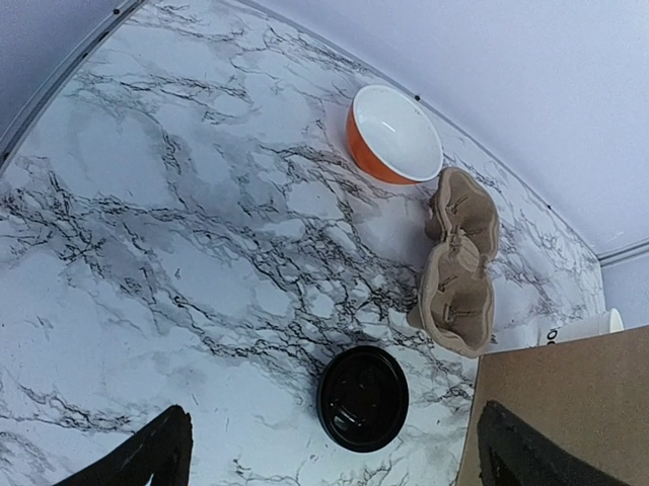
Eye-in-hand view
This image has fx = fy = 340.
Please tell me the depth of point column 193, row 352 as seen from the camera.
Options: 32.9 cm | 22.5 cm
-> 22.5 cm
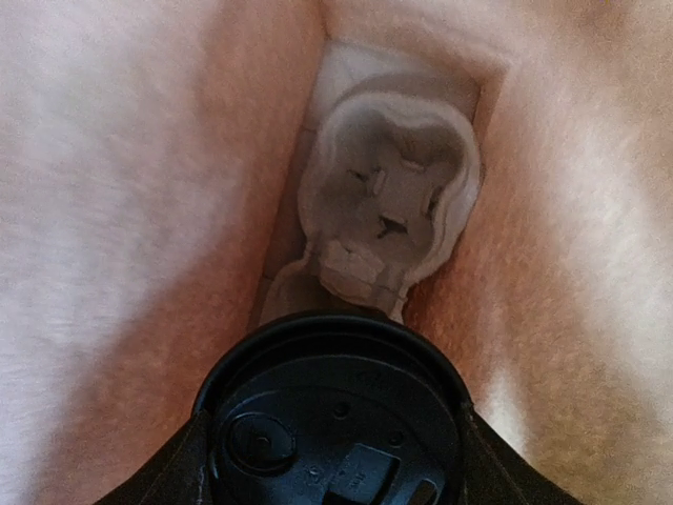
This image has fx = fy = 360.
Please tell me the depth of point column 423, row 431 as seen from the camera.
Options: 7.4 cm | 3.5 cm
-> 7.4 cm
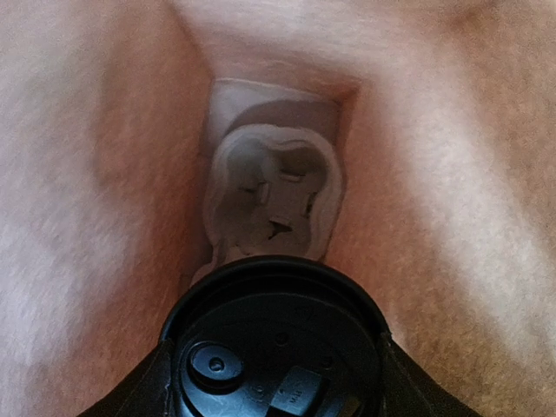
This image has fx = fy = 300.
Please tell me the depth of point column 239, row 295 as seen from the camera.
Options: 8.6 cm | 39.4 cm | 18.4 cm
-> 8.6 cm
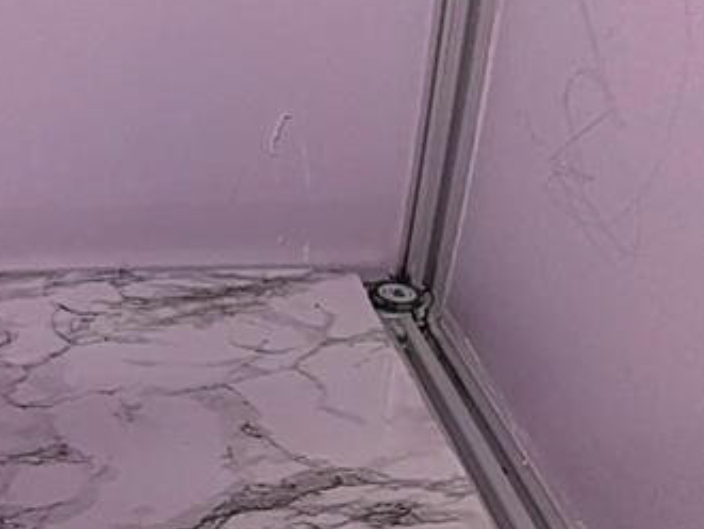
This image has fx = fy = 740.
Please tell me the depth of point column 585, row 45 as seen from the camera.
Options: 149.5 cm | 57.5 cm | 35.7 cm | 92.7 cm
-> 35.7 cm
